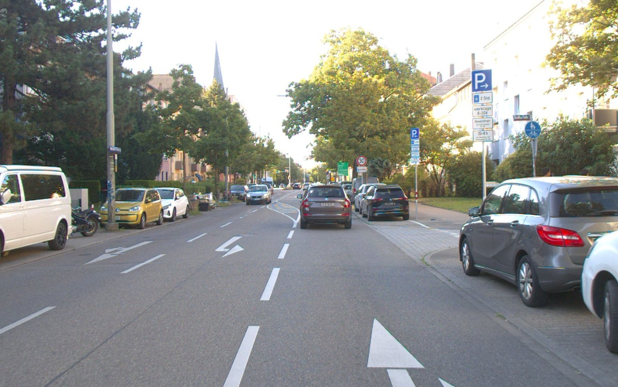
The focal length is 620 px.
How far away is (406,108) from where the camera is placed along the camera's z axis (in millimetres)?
42251

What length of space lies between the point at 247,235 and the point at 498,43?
117 feet

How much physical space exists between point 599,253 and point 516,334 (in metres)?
1.18

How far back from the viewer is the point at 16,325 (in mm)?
7237

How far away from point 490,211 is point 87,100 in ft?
62.0

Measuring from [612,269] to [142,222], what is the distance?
19.7 metres

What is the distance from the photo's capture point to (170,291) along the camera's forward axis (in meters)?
9.11

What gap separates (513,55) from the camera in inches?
1739

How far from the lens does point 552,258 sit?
23.8 ft

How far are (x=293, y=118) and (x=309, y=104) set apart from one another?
2.55 meters

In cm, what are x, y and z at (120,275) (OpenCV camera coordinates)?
(-329, 137, 1095)

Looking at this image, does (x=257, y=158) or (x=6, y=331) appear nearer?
(x=6, y=331)

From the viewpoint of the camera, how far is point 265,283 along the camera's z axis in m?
9.65

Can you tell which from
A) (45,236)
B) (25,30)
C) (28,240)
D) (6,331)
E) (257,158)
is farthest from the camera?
(257,158)

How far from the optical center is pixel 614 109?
91.6 feet

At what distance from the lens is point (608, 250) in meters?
5.74

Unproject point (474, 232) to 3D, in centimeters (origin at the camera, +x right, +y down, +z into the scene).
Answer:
(270, 61, 1006)

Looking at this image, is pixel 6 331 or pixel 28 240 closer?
pixel 6 331

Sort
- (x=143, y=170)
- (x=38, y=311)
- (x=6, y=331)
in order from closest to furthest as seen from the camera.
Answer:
(x=6, y=331)
(x=38, y=311)
(x=143, y=170)

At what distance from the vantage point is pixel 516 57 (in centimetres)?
4434

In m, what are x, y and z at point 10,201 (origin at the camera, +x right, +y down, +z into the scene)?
(-6.12, 0.17, 12.91)

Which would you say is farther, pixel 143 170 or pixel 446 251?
pixel 143 170

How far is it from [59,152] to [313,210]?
886 inches
